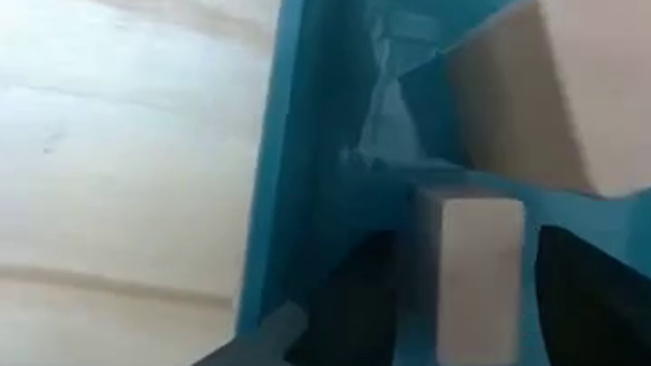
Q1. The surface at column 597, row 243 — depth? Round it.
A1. approx. 13 cm

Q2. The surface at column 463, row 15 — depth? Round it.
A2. approx. 13 cm

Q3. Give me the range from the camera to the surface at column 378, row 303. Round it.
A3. approx. 8 cm

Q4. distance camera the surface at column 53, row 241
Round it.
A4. approx. 13 cm

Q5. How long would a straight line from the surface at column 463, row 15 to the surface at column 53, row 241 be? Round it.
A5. approx. 10 cm

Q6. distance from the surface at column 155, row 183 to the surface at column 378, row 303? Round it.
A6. approx. 7 cm

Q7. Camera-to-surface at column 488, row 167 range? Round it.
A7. approx. 11 cm

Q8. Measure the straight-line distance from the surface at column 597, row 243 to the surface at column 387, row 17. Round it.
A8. approx. 7 cm

